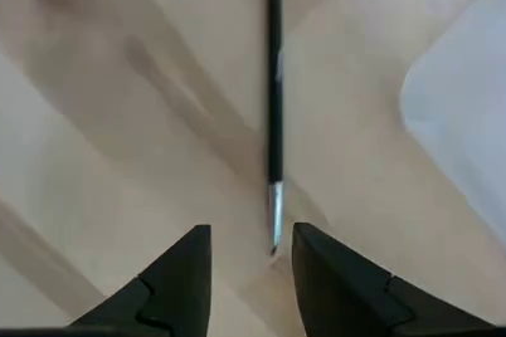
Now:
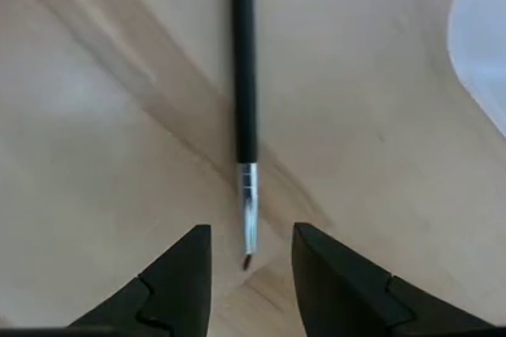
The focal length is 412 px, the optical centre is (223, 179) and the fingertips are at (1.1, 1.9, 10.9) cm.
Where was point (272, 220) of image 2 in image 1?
[289, 219]
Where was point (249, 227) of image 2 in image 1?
[277, 224]
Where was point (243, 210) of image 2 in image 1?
[273, 212]
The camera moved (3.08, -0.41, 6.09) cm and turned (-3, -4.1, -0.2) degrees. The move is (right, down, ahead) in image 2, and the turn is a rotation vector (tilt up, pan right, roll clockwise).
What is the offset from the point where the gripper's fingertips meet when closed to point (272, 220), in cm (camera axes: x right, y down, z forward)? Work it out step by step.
Match in image 1: (289, 219)
Lens distortion: small
Without the rotation = (289, 219) rotated by (3, 4.1, 0.2) degrees = (319, 198)
Parallax in x = 319 - 272 = 47 px
Pixels from centre = 319 - 223 = 96 px
Depth = (focal length * move right - pixels from centre * move ahead) / parallax = (412 * 3.08 - 96 * 6.09) / 47 = (1268.96 - 584.64) / 47 = 684.32 / 47 = 14.6 cm
Right of the camera = (x - centre x) * depth / focal length = (272 - 223) * 14.6 / 412 = 1.7 cm
Down from the camera = (y - centre y) * depth / focal length = (220 - 179) * 14.6 / 412 = 1.5 cm
Offset = (right, down, depth) - fingertips = (1.7, 1.5, 14.6) - (1.1, 1.9, 10.9) = (0.6, -0.4, 3.7) cm
Between the fingers? no
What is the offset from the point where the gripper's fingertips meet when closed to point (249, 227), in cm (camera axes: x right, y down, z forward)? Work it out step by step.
Match in image 1: (277, 224)
Lens distortion: small
Without the rotation = (277, 224) rotated by (3, 4.1, 0.2) degrees = (307, 203)
Parallax in x = 307 - 249 = 58 px
Pixels from centre = 307 - 223 = 84 px
Depth = (focal length * move right - pixels from centre * move ahead) / parallax = (412 * 3.08 - 84 * 6.09) / 58 = (1268.96 - 511.56) / 58 = 757.4 / 58 = 13.1 cm
Right of the camera = (x - centre x) * depth / focal length = (249 - 223) * 13.1 / 412 = 0.8 cm
Down from the camera = (y - centre y) * depth / focal length = (227 - 179) * 13.1 / 412 = 1.5 cm
Offset = (right, down, depth) - fingertips = (0.8, 1.5, 13.1) - (1.1, 1.9, 10.9) = (-0.3, -0.4, 2.2) cm
Between the fingers? no
